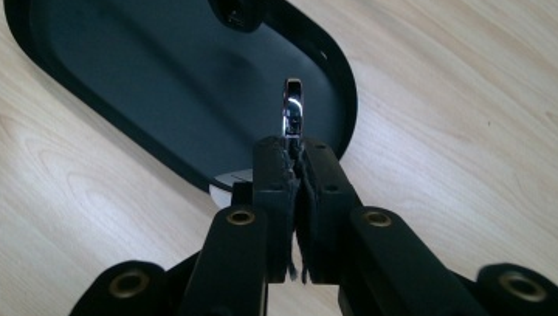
Query: how far away is the spot at pixel (x=262, y=101) from the camera in this shot
a: 1.265 m b: 0.127 m c: 0.589 m d: 0.274 m
Result: d
Query: Measure the straight-line distance from the spot at pixel (x=498, y=89) to the spot at pixel (x=174, y=161).
a: 0.281 m b: 0.136 m c: 0.583 m
Result: a
Query: How far is the spot at pixel (x=329, y=140) from the spot at pixel (x=329, y=291)?
a: 0.119 m b: 0.202 m
Result: a
Query: What's the depth to the spot at pixel (x=329, y=291)?
a: 0.806 m b: 0.262 m c: 0.460 m
Result: b
Query: Estimate depth: the spot at pixel (x=174, y=161).
a: 0.070 m b: 0.037 m c: 0.262 m d: 0.136 m
Result: c
Query: Distance from camera to the spot at pixel (x=329, y=140): does it exceed 0.5 m?
a: Yes b: No
Result: b
Query: What's the depth to the spot at pixel (x=86, y=126)?
a: 0.378 m b: 0.261 m c: 0.548 m
Result: b
Query: How far does the spot at pixel (x=473, y=257) sit from the spot at pixel (x=86, y=126)?
a: 0.179 m b: 0.327 m
Result: b
